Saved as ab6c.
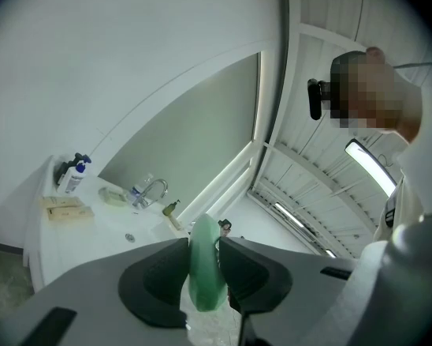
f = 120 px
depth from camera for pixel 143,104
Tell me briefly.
Looks like 17.0 inches.

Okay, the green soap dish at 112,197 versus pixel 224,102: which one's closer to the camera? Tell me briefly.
The green soap dish at 112,197, by the look of it.

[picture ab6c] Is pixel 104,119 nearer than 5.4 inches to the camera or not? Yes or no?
no

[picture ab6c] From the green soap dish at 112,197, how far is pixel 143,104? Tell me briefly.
Just about 18.0 inches.

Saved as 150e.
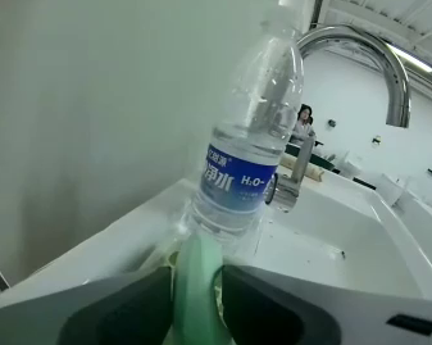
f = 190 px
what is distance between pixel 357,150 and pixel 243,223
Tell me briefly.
Best guess: 168.9 inches.

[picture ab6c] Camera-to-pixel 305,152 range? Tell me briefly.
73.3 inches from the camera.

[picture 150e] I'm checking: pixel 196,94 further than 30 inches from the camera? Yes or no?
no

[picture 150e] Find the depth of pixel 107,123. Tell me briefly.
13.0 inches, roughly.

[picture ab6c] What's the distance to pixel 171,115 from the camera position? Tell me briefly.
Somewhere near 30.4 inches.

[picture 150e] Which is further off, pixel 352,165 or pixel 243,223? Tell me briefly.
Pixel 352,165 is further away.

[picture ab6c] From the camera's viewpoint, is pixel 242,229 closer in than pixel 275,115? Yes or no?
no

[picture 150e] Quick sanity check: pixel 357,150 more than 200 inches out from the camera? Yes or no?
no

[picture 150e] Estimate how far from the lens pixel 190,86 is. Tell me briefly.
Maybe 21.6 inches.

